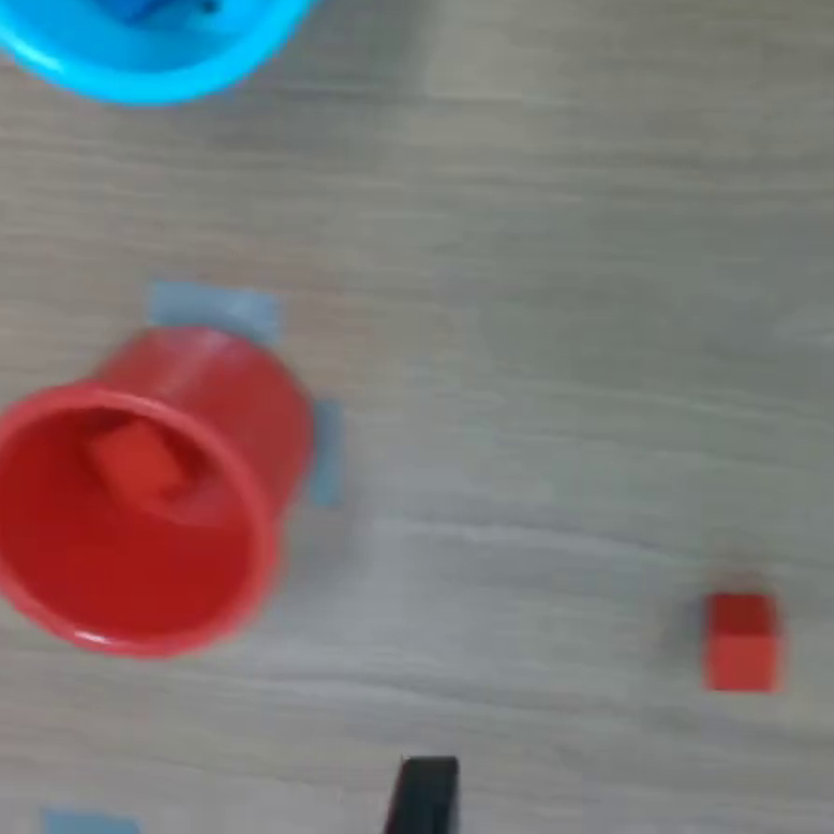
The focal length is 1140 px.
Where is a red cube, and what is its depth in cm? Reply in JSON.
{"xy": [745, 637], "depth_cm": 40.4}
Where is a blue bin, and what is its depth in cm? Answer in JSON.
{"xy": [101, 64], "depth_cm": 28.8}
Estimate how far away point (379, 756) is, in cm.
47.2
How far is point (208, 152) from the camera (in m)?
0.366
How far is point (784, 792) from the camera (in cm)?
46.6
